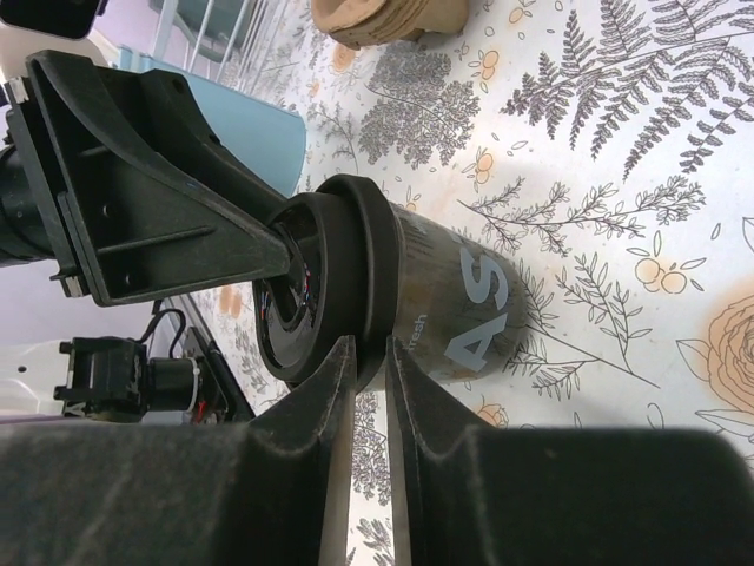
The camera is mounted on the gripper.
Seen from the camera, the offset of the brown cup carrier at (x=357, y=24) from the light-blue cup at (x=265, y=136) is 3.5 inches to the right, 0.4 inches up and 6.2 inches back.
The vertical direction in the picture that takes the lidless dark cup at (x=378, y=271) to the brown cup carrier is up.
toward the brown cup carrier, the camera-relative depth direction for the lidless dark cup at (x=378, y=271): farther
